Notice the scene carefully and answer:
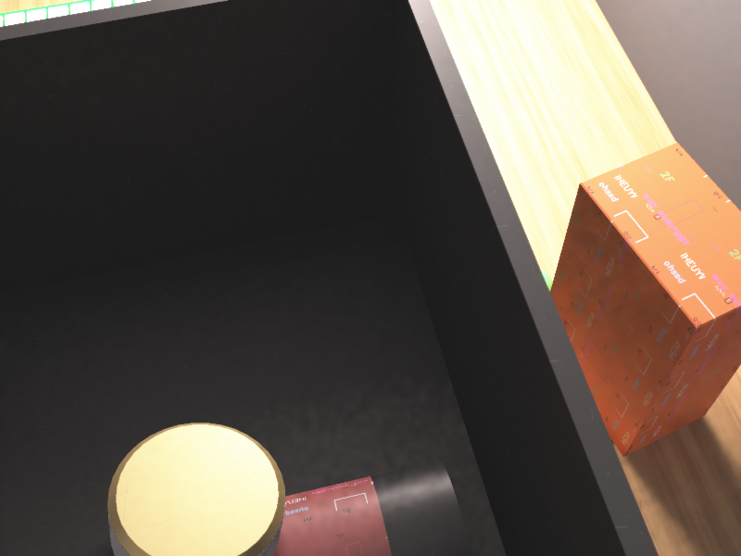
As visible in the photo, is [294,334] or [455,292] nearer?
[455,292]

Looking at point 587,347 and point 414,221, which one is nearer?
point 587,347

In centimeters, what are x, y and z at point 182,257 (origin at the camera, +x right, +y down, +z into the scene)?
(-13.7, -1.5, 63.9)

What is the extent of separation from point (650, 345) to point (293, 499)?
20.8cm

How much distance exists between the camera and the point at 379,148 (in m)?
0.591

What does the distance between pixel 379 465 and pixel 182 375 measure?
0.147 m

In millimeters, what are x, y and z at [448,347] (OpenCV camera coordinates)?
(50, 44, 560)

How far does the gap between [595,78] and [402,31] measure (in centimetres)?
29.3

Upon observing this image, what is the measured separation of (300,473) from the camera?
547mm

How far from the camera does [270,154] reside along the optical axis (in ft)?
1.872

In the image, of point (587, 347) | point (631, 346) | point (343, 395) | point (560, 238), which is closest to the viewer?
point (631, 346)

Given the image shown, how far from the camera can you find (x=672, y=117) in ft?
2.253

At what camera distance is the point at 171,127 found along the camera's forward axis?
1.741 feet

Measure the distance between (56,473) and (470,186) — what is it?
0.329 metres

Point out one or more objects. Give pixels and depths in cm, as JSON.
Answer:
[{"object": "can", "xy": [196, 495], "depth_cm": 42.1}]

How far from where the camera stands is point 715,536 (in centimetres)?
52.1

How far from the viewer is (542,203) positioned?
0.661m

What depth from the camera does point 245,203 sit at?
606 mm
